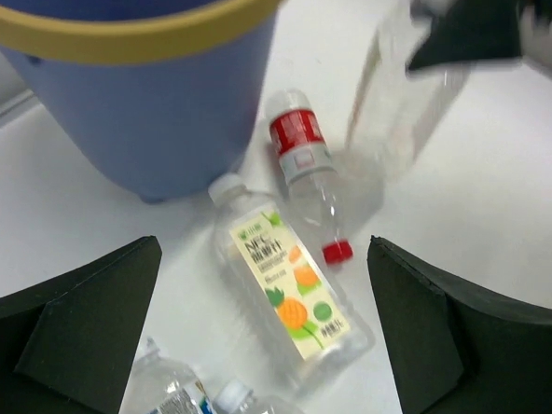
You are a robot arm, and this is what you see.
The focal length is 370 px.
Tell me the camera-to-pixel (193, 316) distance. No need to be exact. 396 millimetres
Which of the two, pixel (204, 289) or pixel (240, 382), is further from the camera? pixel (204, 289)
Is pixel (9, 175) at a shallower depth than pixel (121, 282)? no
